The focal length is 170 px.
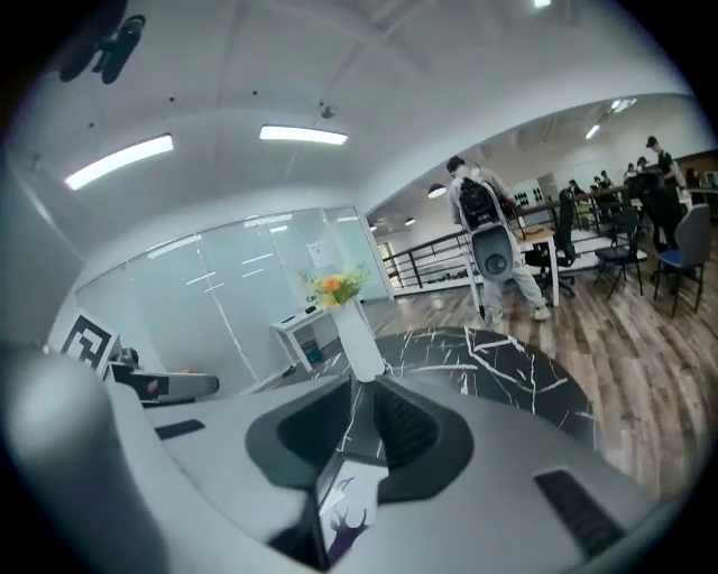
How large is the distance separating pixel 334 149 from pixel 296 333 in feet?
11.844

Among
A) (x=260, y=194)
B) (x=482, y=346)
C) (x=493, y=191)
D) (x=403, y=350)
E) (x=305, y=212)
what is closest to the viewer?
(x=482, y=346)

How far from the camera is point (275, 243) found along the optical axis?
8.395 feet

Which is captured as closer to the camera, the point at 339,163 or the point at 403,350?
the point at 403,350

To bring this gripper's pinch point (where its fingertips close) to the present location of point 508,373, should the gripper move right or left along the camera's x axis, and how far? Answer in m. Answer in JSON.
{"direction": "right", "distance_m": 0.317}

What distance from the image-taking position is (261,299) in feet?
7.727

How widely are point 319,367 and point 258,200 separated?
3.023 metres

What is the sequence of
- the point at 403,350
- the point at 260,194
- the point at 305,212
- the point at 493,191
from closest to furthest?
the point at 403,350, the point at 493,191, the point at 260,194, the point at 305,212

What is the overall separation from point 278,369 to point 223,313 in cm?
117.4

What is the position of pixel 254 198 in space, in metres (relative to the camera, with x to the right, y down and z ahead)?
(-1.818, -1.561, 2.371)

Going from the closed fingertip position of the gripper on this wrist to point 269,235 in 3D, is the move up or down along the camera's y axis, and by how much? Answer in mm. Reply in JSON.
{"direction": "up", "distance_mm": 961}

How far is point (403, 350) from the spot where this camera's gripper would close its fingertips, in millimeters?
482

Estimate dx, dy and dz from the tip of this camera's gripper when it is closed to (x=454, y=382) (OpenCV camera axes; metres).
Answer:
(0.216, 0.153, 0.218)

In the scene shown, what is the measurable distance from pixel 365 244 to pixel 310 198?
155.1cm

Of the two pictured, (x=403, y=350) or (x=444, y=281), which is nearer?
(x=403, y=350)

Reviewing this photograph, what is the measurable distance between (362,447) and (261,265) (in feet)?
9.006

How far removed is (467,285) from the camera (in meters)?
2.890

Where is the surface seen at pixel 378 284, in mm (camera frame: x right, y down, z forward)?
(398, -160, 3928)

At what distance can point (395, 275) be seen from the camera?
4.377 meters

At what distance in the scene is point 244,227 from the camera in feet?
7.447

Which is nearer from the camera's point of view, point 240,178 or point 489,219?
point 489,219

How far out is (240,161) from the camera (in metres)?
1.967

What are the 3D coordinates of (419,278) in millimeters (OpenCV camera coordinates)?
(1279, -278, 3651)

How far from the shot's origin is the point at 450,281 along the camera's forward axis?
3170mm

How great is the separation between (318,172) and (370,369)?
3915 mm

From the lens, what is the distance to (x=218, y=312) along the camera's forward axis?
6.409 feet

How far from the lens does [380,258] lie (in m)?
3.970
